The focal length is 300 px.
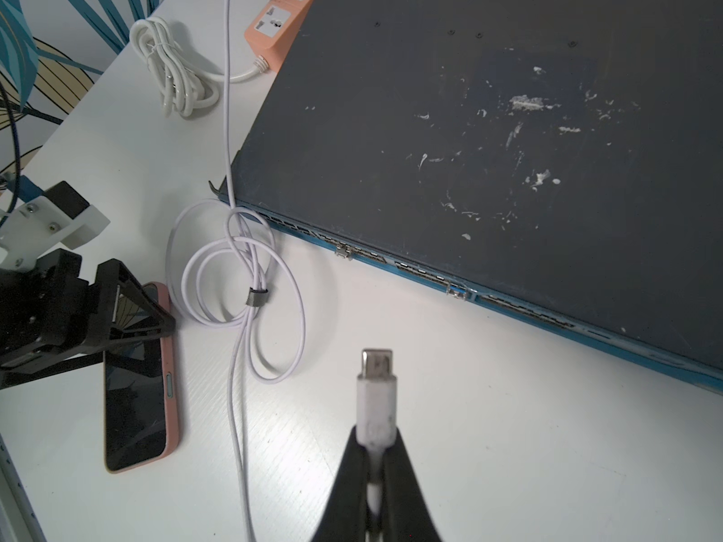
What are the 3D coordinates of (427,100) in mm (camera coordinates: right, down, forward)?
(53, -127, 239)

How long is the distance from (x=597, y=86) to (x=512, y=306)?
15.5cm

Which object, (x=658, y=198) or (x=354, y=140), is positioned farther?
(x=354, y=140)

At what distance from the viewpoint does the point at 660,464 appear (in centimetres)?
18.0

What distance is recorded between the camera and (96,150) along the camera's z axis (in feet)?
1.339

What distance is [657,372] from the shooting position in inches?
7.54

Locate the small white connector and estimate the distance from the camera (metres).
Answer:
(376, 389), 0.078 metres

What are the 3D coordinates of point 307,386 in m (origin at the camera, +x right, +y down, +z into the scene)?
(-0.044, 0.088, 0.254)

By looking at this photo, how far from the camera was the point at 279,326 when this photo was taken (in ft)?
0.902

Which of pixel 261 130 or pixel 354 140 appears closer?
pixel 354 140

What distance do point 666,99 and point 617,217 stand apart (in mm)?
86

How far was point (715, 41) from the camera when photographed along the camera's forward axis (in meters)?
0.189

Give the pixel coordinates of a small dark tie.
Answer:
[257, 297]

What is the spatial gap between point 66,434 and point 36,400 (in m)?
0.059

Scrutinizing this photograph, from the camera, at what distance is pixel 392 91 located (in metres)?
0.251

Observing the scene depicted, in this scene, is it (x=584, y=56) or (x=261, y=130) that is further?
(x=261, y=130)

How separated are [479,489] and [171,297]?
1.019ft

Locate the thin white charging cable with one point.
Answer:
(234, 263)

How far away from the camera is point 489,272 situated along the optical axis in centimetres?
19.5

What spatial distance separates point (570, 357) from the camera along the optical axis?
0.207 m
